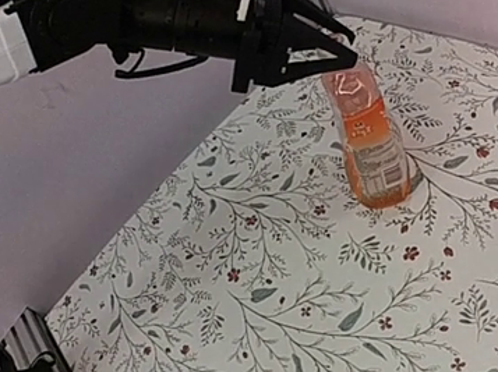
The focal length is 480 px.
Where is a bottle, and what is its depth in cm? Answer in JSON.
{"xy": [377, 169], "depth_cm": 45.5}
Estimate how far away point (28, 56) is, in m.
0.29
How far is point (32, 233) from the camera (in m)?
0.63
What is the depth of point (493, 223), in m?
0.47
